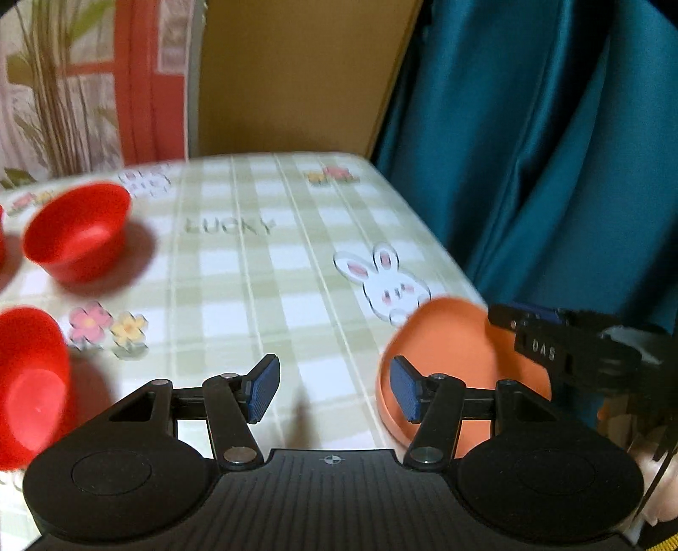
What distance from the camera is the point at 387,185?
42.3 cm

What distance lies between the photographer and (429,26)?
32.0cm

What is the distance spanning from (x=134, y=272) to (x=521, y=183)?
0.471 m

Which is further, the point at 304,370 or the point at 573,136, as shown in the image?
the point at 573,136

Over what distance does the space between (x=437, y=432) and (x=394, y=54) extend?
0.489 meters

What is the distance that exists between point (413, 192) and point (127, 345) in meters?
0.444

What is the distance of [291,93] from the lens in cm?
38.6

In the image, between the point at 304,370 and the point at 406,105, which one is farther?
the point at 406,105

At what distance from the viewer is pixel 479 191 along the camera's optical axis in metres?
0.433

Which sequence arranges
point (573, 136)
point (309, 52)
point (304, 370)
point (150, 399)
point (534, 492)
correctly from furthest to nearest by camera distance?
point (309, 52), point (573, 136), point (304, 370), point (150, 399), point (534, 492)

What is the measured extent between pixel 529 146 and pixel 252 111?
0.385 meters

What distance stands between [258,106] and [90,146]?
25.7 cm

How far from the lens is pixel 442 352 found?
0.203 meters

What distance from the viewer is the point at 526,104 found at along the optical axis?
12.75 inches

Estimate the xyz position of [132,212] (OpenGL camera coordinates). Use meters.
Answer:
(-0.206, 0.085, -0.284)

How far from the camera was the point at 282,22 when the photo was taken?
299mm

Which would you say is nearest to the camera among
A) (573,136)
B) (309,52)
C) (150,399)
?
(150,399)

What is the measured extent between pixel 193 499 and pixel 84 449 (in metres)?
0.032

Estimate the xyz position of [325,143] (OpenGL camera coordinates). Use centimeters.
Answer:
(-0.8, 23.6, -46.6)

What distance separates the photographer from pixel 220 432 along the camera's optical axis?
70 millimetres

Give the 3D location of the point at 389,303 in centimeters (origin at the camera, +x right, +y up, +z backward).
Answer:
(5.1, -0.8, -27.8)

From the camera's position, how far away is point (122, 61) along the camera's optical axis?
0.845ft

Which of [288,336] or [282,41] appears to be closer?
[288,336]
